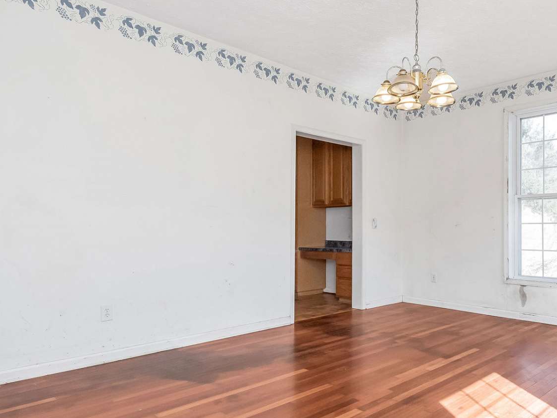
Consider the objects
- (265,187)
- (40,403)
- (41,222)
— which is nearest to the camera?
(40,403)

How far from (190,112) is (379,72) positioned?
85.5 inches

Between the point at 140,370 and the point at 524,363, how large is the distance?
9.83 ft

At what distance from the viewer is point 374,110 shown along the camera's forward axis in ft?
19.4

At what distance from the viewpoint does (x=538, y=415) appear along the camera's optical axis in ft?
7.47

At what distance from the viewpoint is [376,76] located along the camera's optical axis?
5.12m

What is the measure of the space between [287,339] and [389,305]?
213cm

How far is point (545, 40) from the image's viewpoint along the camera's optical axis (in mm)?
3864

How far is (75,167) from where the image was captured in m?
3.69

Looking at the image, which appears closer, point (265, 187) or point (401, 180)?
point (265, 187)

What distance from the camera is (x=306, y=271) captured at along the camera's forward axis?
7.21 m

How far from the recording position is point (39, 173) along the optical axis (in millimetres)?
3551

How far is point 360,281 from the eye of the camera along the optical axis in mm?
5717

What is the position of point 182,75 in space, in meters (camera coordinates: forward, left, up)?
(4.27, 0.84, 1.20)

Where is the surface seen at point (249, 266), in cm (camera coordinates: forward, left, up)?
(462, 28, -59)

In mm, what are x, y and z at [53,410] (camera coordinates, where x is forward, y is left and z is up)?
(2815, 1307, -1205)

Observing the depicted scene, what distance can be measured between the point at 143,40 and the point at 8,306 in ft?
7.70

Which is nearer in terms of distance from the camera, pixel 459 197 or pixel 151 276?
pixel 151 276

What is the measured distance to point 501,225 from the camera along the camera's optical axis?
4.93 m

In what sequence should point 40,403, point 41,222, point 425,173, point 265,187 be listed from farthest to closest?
1. point 425,173
2. point 265,187
3. point 41,222
4. point 40,403

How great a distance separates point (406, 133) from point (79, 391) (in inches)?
196

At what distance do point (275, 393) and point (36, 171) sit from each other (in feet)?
7.71

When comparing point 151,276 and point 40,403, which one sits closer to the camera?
point 40,403
